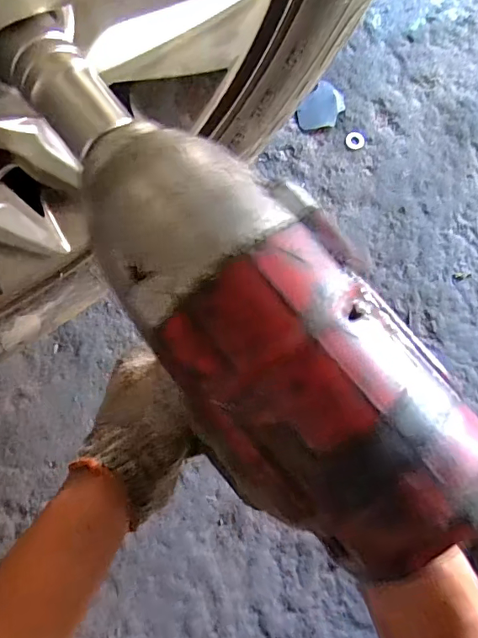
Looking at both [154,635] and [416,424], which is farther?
[154,635]

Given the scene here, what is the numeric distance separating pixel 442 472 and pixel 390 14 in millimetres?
758

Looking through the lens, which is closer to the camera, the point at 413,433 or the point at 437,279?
the point at 413,433

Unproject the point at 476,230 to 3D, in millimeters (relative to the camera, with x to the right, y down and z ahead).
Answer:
(312, -116, 621)

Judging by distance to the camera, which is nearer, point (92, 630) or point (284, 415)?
point (284, 415)

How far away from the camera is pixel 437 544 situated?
4.63 inches

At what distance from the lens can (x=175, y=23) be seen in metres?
0.220

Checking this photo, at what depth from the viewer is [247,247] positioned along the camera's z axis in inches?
5.10

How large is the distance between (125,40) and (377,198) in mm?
469

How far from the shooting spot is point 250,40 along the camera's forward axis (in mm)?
274

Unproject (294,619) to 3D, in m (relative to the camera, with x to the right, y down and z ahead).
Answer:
(0.060, 0.325, 0.511)

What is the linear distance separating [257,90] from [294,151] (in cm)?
32.6

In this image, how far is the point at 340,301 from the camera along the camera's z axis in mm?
131

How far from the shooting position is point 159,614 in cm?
50.1

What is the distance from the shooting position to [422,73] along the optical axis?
0.669 meters

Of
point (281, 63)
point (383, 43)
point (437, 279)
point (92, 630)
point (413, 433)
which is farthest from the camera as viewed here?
point (383, 43)

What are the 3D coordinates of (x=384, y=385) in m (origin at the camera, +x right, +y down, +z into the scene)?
(0.038, 0.017, 0.124)

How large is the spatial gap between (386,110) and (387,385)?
0.630 m

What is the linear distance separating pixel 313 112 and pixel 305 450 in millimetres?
607

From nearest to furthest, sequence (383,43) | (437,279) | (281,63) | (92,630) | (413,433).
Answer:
(413,433) < (281,63) < (92,630) < (437,279) < (383,43)

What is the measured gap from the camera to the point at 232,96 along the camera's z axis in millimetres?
308

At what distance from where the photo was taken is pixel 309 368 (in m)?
0.124

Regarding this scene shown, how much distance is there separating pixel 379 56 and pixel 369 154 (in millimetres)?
156
